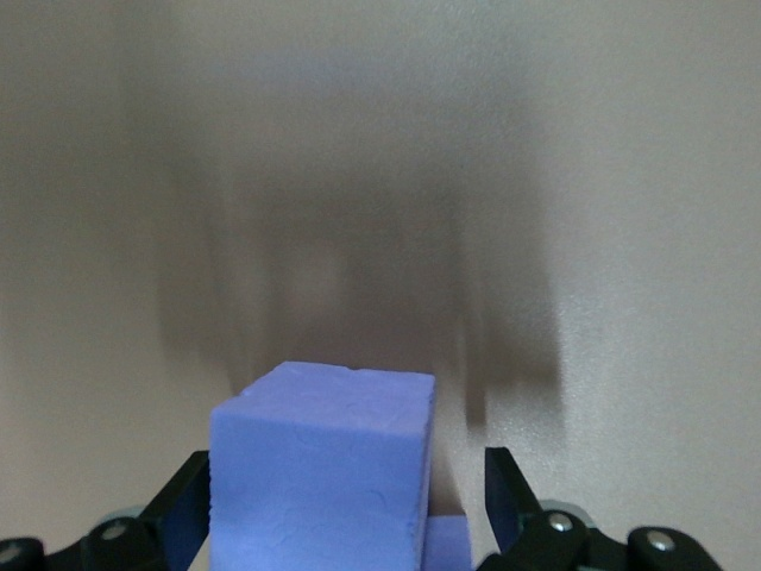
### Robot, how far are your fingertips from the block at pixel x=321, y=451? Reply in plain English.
The straight-line distance between the gripper tips and the block at pixel x=321, y=451 is 0.053 m.

